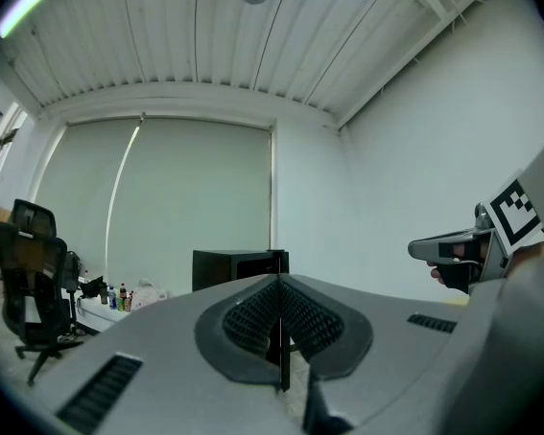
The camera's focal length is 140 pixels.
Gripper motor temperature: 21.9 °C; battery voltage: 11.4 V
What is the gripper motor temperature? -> 21.9 °C
What distance is the spot at x=313, y=190 from the camera at (feet)? A rough figure will do. Say it as you would aloud. -> six feet
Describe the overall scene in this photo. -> The view looks out over a grey gripper with black ribbed fingers in a white-walled room with a corrugated ceiling. A black box-like appliance stands ahead, with closed blinds behind it and a black office chair and some bottles to the left. On the right, a hand is holding another grey device with a black-and-white marker on it.
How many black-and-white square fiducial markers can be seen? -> One marker
What's the distance to the spot seen at x=236, y=267 from the camera position (feet)? A rough figure will do. Say it as you would aloud. -> two feet
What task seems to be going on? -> Someone seems to be using hand-held grippers near a black box-like appliance.
What's the camera depth reading for the spot at x=149, y=195 (feet)? A rough figure will do. Say it as you would aloud. -> five feet
What is the direct line distance between the spot seen at x=236, y=267 and the spot at x=177, y=259 (feet)? A rough figure will do. Say it as you would aloud. -> four feet
